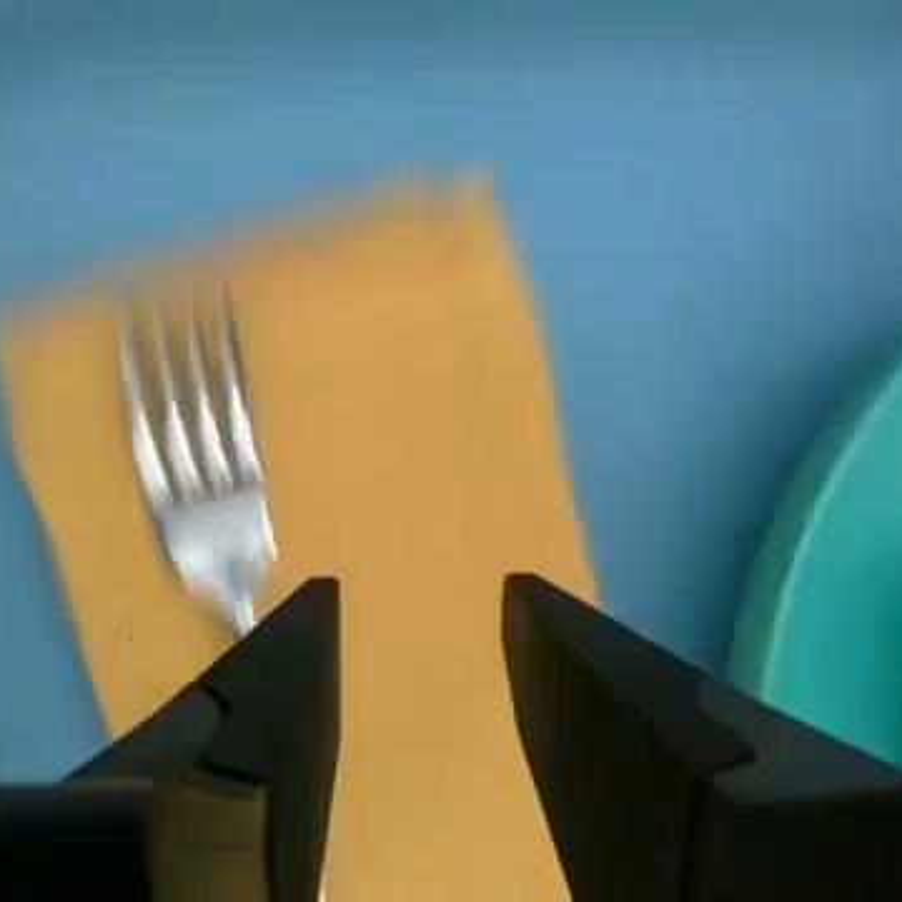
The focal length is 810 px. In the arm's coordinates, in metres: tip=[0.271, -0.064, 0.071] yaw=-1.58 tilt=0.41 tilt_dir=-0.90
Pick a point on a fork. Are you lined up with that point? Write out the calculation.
Fork: at (196, 477)
Spot straight below the gripper: (275, 513)
Error right in the image ≈ -0.018 m
Error up in the image ≈ 0.009 m
Image right, in the arm's axes = (cos(yaw), sin(yaw)) = (cos(-1.58), sin(-1.58)) = (-0.009, -1.000)
Image up, in the arm's axes = (-sin(yaw), cos(yaw)) = (1.000, -0.009)
Move = error right · image right + error up · image up = -0.018 · (-0.009, -1.000) + 0.009 · (1.000, -0.009) = (0.009, 0.018) m
Target = tip + move = (0.271, -0.064) + (0.009, 0.018) = (0.280, -0.046) m
Length of the move = √(0.009² + 0.018²) = 0.02012 m
Lined up (within 0.02 m)? 0.02012 ≥ 0.02, so no
